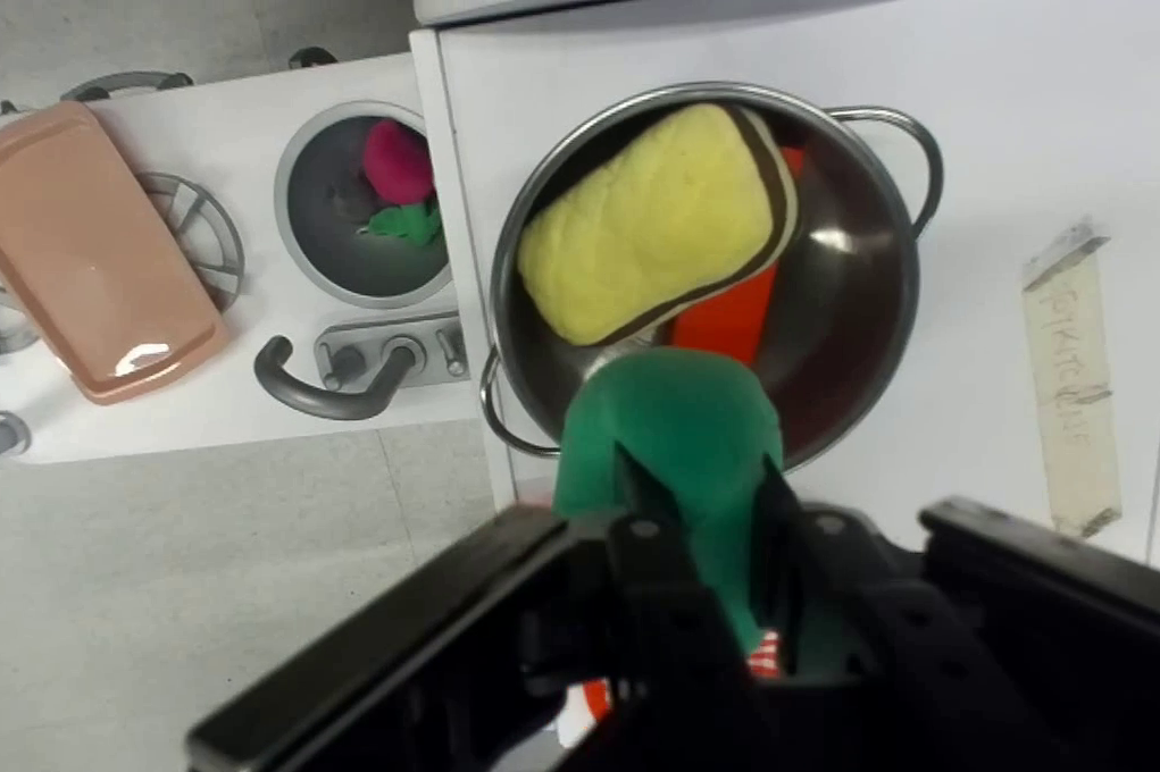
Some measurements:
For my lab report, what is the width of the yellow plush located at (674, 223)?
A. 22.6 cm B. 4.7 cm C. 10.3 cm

B

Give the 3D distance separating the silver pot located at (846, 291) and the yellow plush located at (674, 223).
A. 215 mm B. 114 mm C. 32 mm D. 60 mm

D

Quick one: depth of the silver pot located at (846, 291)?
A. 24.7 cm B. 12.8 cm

A

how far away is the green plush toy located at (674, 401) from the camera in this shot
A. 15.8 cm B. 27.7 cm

A

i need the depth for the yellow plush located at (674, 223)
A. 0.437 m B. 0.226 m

B

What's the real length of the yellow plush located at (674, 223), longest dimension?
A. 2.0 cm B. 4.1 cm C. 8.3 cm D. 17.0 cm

C

